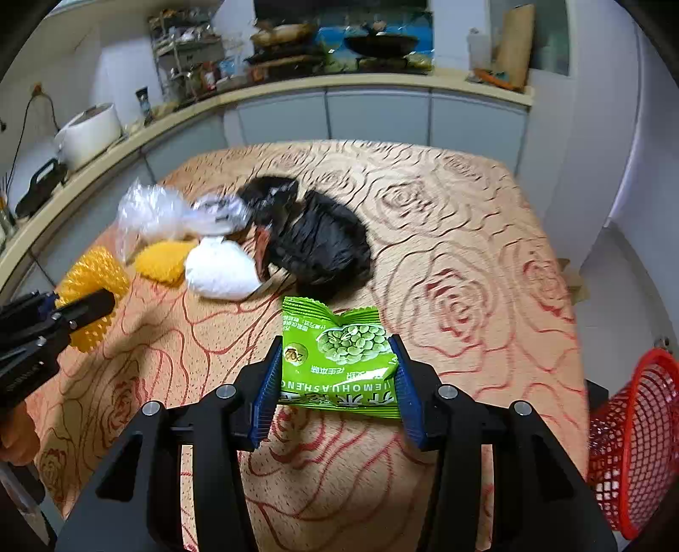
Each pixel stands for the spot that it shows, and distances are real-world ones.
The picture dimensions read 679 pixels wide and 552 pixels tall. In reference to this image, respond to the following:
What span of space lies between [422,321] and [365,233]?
2.75 inches

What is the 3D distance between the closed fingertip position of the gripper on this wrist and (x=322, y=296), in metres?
0.063

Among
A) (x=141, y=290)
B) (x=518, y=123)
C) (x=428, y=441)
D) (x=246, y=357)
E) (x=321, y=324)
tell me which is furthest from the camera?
(x=518, y=123)

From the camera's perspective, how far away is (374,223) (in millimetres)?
240

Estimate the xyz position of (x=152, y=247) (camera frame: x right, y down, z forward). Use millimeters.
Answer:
(-196, -33, 226)

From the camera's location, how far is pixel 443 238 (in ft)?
0.714

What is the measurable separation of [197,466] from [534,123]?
106.3 centimetres

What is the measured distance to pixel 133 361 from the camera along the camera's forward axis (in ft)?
0.509

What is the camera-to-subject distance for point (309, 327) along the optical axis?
11.3 cm

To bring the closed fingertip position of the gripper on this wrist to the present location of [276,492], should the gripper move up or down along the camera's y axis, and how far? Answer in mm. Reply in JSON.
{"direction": "down", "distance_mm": 74}

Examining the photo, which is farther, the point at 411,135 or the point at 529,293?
the point at 411,135

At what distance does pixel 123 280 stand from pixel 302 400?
135 mm

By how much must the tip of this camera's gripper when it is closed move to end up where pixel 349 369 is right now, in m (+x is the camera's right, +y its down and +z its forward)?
(0.003, -0.001, -0.032)

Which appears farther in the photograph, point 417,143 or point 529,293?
point 417,143

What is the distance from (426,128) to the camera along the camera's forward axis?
2.529 feet

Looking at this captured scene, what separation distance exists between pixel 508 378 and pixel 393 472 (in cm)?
8.9

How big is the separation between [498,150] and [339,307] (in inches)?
38.03

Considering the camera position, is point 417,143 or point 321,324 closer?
point 321,324

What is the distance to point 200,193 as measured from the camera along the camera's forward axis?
1.106 feet

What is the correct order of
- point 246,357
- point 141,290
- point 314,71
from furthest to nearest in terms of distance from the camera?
1. point 314,71
2. point 141,290
3. point 246,357

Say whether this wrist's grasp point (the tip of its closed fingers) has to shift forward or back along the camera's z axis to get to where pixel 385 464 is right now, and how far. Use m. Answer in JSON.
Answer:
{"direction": "back", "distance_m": 0.022}

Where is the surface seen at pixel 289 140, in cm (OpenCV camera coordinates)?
(-18.5, -53.4, 89.6)

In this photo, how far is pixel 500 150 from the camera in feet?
2.460

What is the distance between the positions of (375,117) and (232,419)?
953mm

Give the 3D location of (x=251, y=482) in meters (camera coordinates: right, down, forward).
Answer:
(-0.046, 0.108, 0.102)

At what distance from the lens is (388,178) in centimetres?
30.3

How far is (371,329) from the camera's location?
0.110 meters
